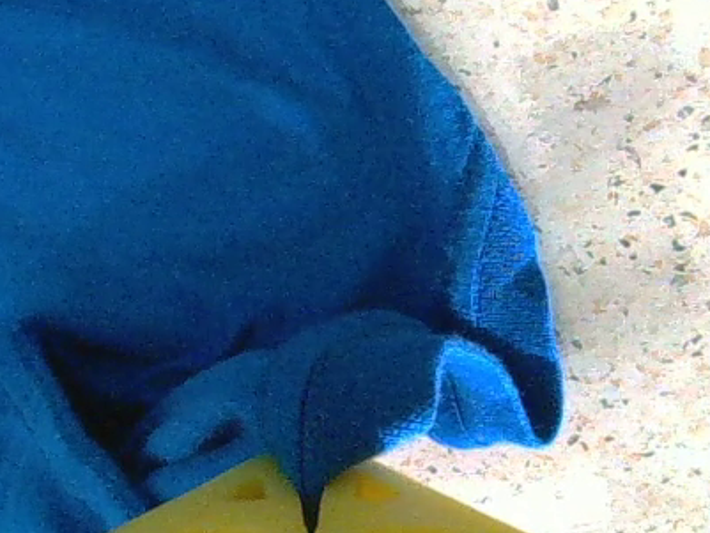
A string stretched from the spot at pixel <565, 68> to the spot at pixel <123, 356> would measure 13.9 centimeters.
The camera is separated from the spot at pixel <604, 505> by 17.4 centimeters.
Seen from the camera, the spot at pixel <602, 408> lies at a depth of 16.8 centimeters.
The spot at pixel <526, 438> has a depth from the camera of 16.1 centimeters.
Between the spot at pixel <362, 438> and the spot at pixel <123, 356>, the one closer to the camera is the spot at pixel <362, 438>.
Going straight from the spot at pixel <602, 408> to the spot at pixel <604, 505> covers 2.5 centimeters.
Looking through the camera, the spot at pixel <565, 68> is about 15.4 centimeters away.
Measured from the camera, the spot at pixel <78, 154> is 18.5 centimeters away.
